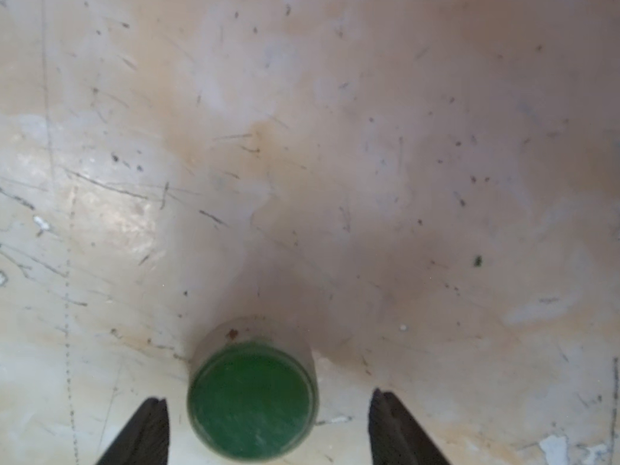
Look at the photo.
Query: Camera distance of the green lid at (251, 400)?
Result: 98 millimetres
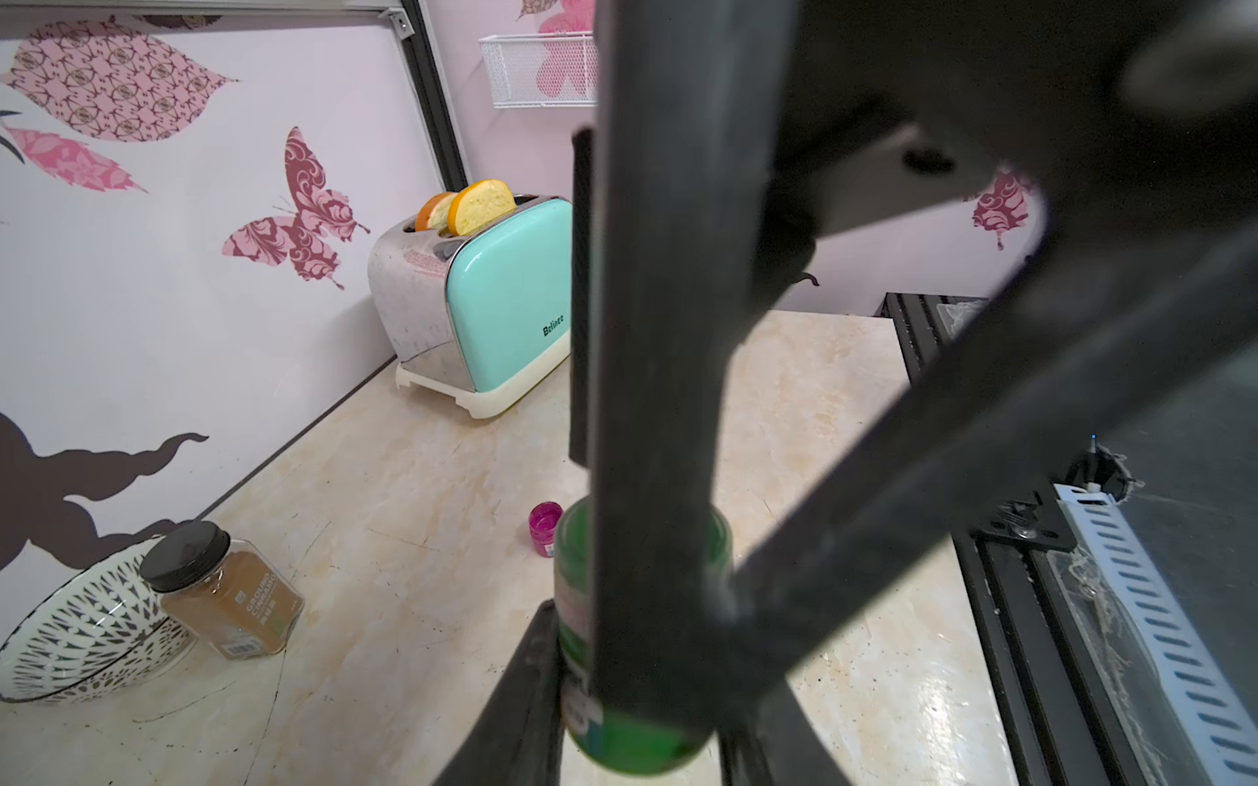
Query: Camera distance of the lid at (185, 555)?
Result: 291 millimetres
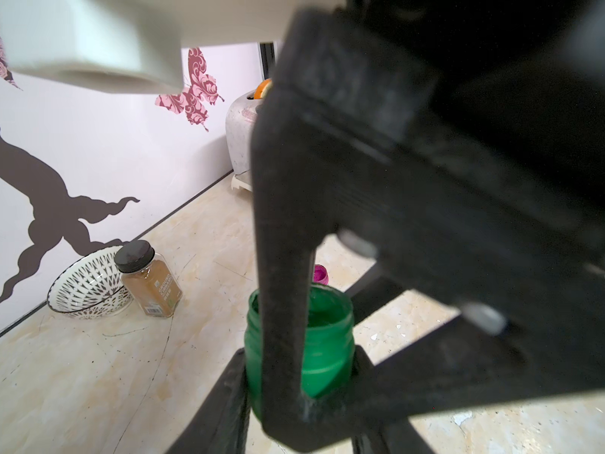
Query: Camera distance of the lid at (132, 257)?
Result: 317 millimetres
